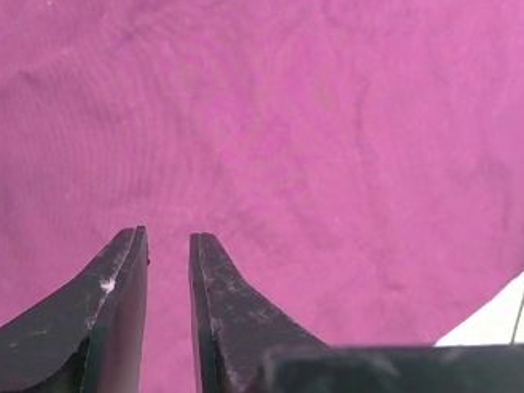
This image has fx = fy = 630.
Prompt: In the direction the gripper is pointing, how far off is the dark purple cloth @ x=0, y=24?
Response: The forward offset of the dark purple cloth @ x=0, y=24 from the gripper's fingertips along the tool axis is 15.3 cm.

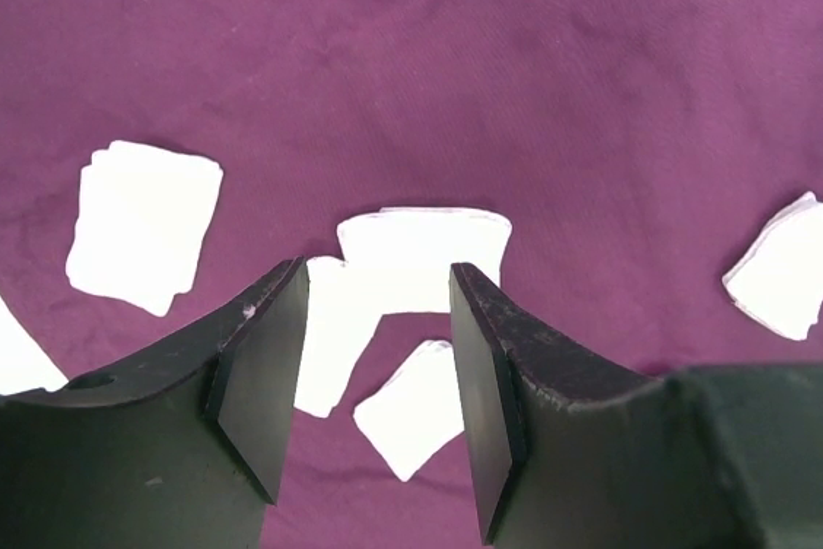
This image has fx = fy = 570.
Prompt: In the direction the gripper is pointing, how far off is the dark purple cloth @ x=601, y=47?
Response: The forward offset of the dark purple cloth @ x=601, y=47 from the gripper's fingertips along the tool axis is 15.4 cm.

